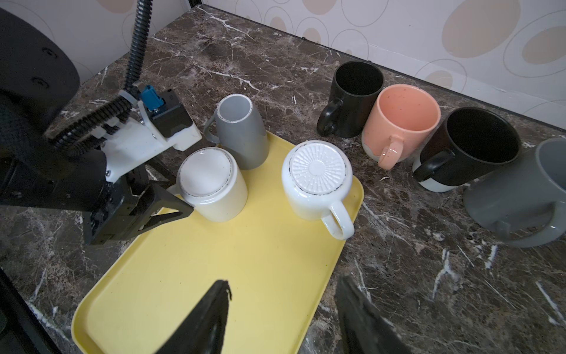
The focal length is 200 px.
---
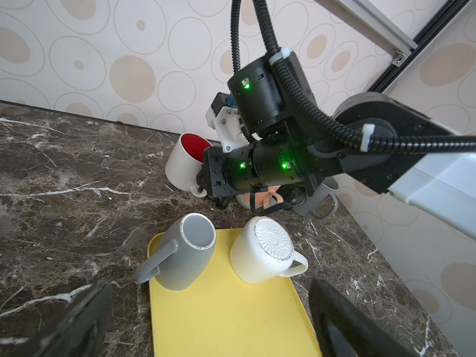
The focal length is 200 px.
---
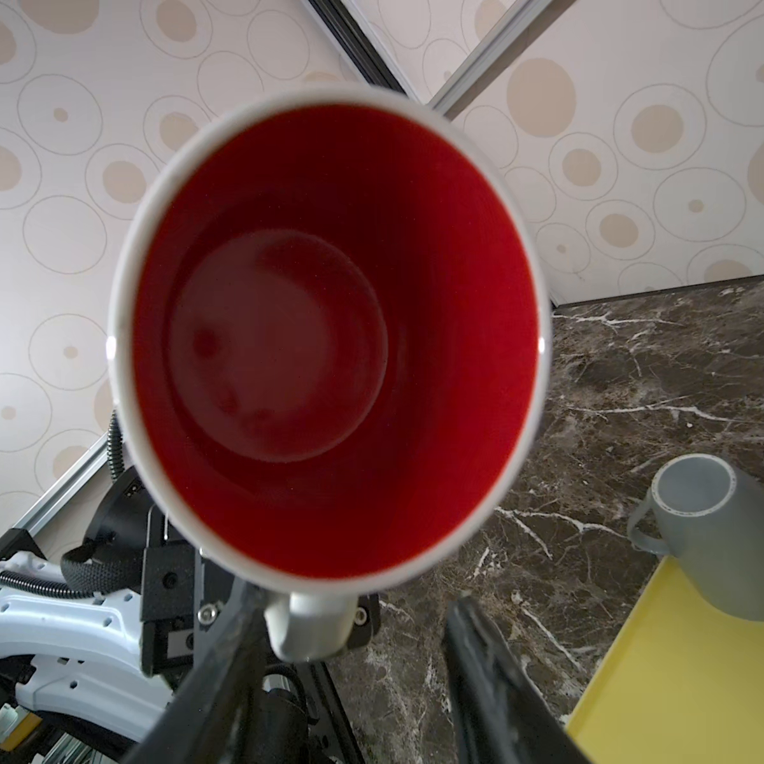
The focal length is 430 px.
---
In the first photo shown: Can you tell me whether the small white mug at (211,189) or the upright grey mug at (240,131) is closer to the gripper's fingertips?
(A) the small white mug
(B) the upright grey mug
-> (A)
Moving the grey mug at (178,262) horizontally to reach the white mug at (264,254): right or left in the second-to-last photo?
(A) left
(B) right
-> (B)
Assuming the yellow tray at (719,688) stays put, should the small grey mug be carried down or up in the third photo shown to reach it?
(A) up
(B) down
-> (B)
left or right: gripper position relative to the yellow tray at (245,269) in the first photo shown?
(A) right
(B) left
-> (A)
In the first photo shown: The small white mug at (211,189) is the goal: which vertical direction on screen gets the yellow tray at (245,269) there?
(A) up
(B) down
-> (A)
